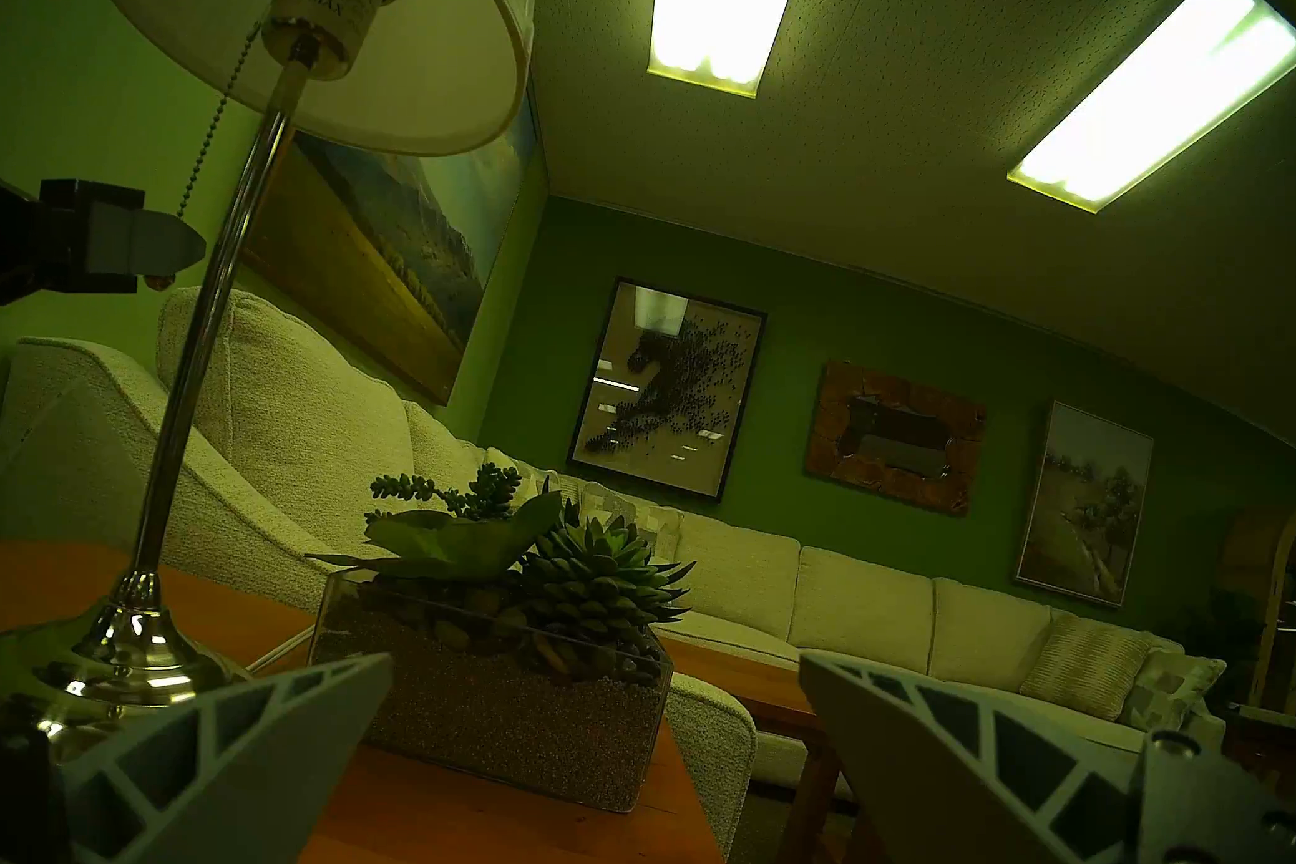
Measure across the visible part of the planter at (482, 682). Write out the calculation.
Physical size ≈ 20.0 cm
Opposite edges: (314, 635), (657, 731)
Apparent size = √((657 − 314)² + (731 − 635)²) = 356 px
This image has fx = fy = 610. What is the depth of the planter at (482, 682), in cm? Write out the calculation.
Depth = focal length × physical size / apparent size = 610 × 20.0 / 356 = 34.3 cm
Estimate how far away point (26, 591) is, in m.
0.375
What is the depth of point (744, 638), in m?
2.346
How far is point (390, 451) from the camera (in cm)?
112.2
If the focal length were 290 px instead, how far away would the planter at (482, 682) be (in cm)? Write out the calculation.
Depth = focal length × physical size / apparent size = 290 × 20.0 / 356 = 16.3 cm
